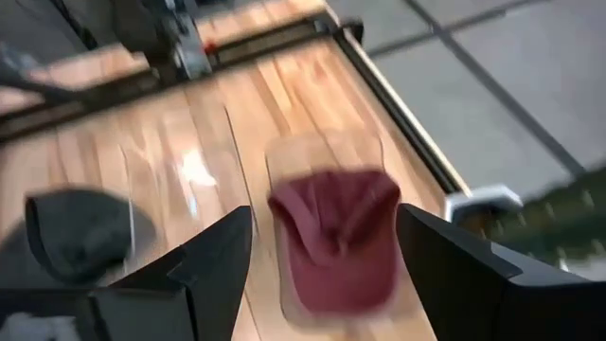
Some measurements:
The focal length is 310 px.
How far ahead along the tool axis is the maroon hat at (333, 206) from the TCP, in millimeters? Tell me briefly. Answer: Looks like 324 millimeters.
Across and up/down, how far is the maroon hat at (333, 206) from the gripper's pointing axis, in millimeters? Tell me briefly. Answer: Move 38 millimeters to the right and 162 millimeters down.
